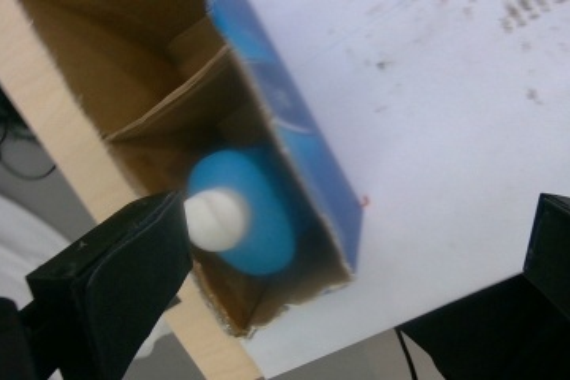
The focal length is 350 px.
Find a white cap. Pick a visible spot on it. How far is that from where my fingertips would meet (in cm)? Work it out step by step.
Where the fingertips would meet: pixel (352, 213), depth ≈ 11.4 cm
White cap: pixel (217, 208), depth ≈ 17.4 cm
Ahead = object depth - fingertip depth = 17.4 - 11.4 = 6.0 cm
Right of the fingertips ≈ -6.3 cm
Down from the fingertips ≈ 0.2 cm
Total distance = sqrt(ahead^2 + right^2 + down^2) = sqrt(6.0^2 + (-6.3)^2 + 0.2^2) = 8.7 cm
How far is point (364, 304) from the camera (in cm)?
39.0
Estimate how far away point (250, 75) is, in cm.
19.0
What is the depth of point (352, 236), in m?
0.25
